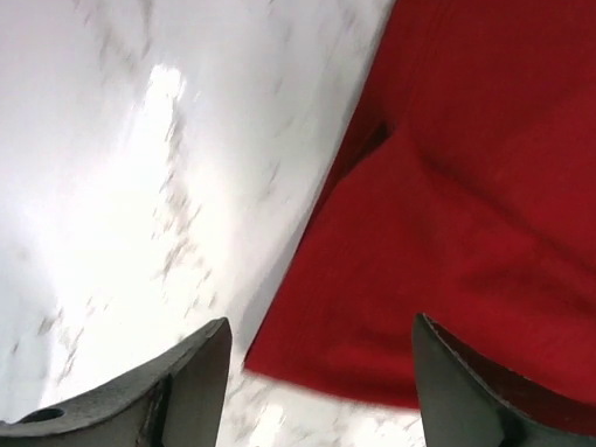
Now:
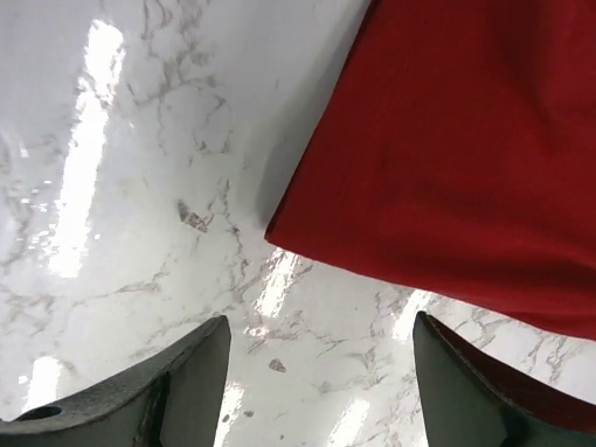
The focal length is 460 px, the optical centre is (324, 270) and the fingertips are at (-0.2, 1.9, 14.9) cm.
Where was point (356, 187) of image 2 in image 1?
[311, 329]
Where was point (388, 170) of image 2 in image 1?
[335, 318]
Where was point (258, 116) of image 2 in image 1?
[236, 281]
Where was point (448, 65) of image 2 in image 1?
[376, 247]
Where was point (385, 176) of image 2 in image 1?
[332, 322]
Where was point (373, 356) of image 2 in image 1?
[338, 445]
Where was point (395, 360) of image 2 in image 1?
out of view
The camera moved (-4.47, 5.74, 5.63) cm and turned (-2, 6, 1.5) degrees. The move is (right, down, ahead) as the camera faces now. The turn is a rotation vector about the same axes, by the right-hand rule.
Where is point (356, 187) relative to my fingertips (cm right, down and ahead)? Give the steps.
Same point in image 1: (311, 329)
Lens distortion: small
Corrected for the turn = (311, 329) rotated by (2, -6, -1.5) degrees = (264, 314)
Parallax in y = 314 - 187 = 127 px
Pixels from centre = 314 - 270 = 44 px
Depth = (focal length * move down - pixels from centre * move ahead) / parallax = (460 * 5.74 - 44 * 5.63) / 127 = (2640.4 - 247.72) / 127 = 2392.68 / 127 = 18.8 cm
Right of the camera = (x - centre x) * depth / focal length = (356 - 324) * 18.8 / 460 = 1.3 cm
Down from the camera = (y - centre y) * depth / focal length = (187 - 270) * 18.8 / 460 = -3.4 cm
From the fingertips = (right, down, depth) - fingertips = (1.3, -3.4, 18.8) - (-0.2, 1.9, 14.9) = (1.5, -5.3, 3.9) cm
Between the fingers? no
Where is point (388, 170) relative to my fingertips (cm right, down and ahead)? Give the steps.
Same point in image 1: (335, 318)
Lens distortion: small
Corrected for the turn = (335, 318) rotated by (2, -6, -1.5) degrees = (288, 302)
Parallax in y = 302 - 170 = 132 px
Pixels from centre = 302 - 270 = 32 px
Depth = (focal length * move down - pixels from centre * move ahead) / parallax = (460 * 5.74 - 32 * 5.63) / 132 = (2640.4 - 180.16) / 132 = 2460.24 / 132 = 18.6 cm
Right of the camera = (x - centre x) * depth / focal length = (388 - 324) * 18.6 / 460 = 2.6 cm
Down from the camera = (y - centre y) * depth / focal length = (170 - 270) * 18.6 / 460 = -4.0 cm
From the fingertips = (right, down, depth) - fingertips = (2.6, -4.0, 18.6) - (-0.2, 1.9, 14.9) = (2.8, -5.9, 3.7) cm
Between the fingers? no
